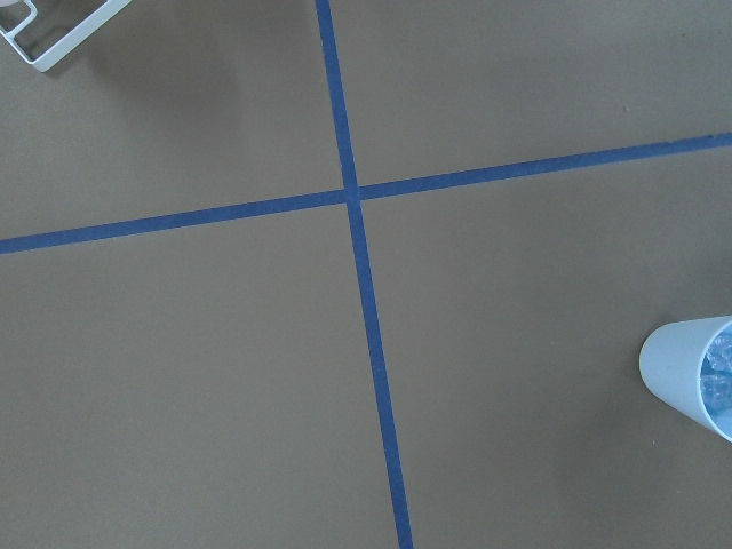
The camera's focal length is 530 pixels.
### Does the point at 191,435 sit beyond the 10 inches mark from the camera? Write 1 for yes and 0 for no.
1

### How much distance lies between the point at 116,185 and the point at 191,435, point to point, in inches? Leave out the unit.
7.2

### How far off is the point at 440,315 from whoever took this picture, in inches? Leave out the unit.
14.9

### Now find how far the point at 153,77 is from the point at 70,368. In inches, please. Leave out the unit.
8.4

